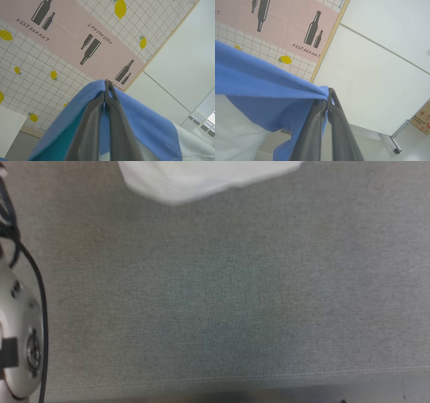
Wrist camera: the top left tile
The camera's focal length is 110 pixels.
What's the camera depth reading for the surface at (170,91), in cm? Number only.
106.0

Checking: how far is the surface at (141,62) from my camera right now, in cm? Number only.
78.1

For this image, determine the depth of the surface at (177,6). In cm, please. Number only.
71.5

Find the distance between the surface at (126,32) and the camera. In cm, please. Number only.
67.8

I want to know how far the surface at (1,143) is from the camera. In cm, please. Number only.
48.0

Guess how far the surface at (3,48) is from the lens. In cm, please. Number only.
53.3

